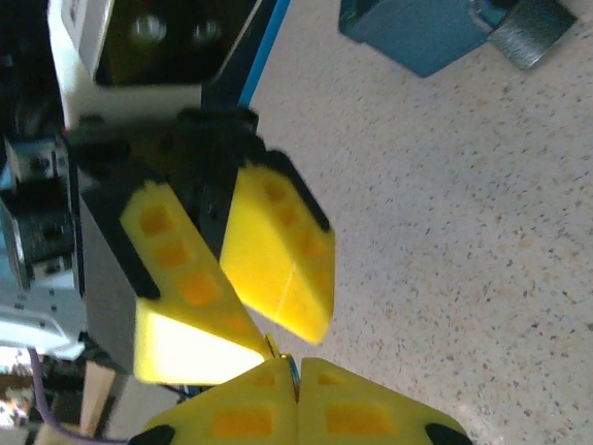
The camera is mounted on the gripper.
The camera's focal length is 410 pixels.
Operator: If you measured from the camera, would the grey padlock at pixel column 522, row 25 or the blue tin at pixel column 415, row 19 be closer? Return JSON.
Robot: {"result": "grey padlock"}
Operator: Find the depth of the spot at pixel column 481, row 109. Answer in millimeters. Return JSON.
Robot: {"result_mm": 244}
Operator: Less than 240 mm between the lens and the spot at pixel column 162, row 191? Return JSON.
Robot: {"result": true}
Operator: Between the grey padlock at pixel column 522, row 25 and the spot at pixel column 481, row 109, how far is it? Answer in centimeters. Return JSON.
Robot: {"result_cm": 5.0}
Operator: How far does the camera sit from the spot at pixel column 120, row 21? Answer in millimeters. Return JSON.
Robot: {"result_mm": 101}
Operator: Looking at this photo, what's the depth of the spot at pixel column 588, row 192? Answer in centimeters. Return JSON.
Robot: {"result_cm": 17.9}
